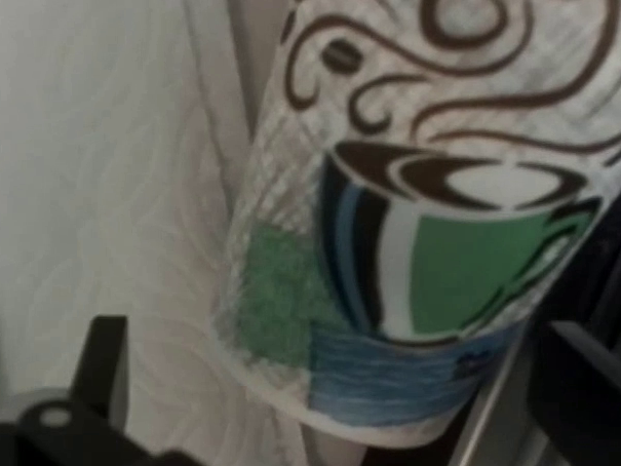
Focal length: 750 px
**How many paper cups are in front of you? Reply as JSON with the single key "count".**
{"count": 1}

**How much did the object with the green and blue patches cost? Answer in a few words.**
Can't tell from the photo.

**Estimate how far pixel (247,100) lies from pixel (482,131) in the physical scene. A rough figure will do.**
~0.08 metres.

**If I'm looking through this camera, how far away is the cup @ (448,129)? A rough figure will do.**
~0.12 metres.

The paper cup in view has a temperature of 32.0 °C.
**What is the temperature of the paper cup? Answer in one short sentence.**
The paper cup's temperature is 32.0 °C.

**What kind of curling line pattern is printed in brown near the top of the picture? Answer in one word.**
Swirls

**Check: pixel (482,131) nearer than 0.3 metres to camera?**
Yes.

